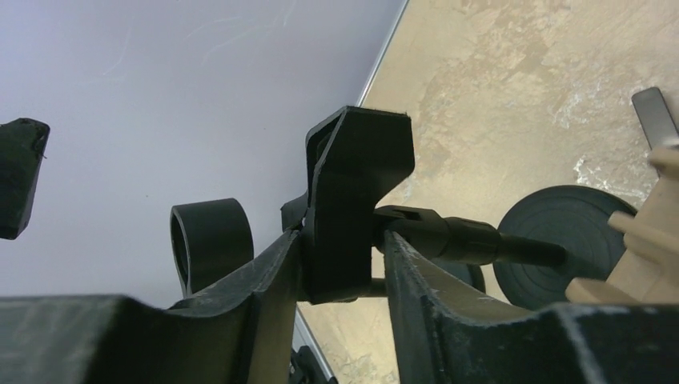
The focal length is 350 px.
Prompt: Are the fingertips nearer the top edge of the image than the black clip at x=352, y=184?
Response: no

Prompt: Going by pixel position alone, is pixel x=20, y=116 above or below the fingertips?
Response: above

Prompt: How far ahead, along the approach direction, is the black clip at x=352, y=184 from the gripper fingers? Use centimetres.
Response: 1.3 centimetres

